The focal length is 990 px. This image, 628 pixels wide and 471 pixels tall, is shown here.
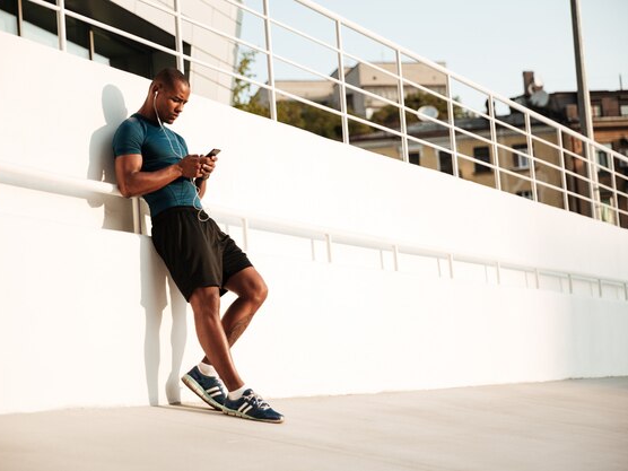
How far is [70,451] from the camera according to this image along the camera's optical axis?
3.47m

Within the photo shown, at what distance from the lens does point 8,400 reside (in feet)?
13.8

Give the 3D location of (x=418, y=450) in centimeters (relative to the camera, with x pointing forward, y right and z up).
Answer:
(434, 46, -94)

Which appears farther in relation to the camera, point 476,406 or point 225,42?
point 225,42

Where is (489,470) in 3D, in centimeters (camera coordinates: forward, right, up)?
(398, 71, -95)

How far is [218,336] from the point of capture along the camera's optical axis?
490 cm

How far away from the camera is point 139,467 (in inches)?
131

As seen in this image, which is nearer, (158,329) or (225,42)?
(158,329)

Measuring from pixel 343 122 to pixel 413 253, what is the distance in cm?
145

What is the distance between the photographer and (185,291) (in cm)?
503

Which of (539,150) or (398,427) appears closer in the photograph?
(398,427)

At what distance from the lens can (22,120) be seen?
5.01m

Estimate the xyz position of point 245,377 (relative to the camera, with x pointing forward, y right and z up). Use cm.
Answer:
(577, -40, -83)

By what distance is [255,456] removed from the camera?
12.4ft

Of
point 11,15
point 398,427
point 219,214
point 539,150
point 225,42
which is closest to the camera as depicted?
point 398,427

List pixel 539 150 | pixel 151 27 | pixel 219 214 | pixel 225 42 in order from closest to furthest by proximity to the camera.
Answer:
pixel 219 214 → pixel 151 27 → pixel 225 42 → pixel 539 150

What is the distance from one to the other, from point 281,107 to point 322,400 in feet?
218

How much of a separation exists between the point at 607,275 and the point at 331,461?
1016 centimetres

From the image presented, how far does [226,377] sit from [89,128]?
163cm

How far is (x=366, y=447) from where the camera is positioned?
14.0ft

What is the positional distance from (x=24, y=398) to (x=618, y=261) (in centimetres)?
1090

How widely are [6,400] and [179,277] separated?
116 cm

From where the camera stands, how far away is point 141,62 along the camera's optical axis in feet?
39.1
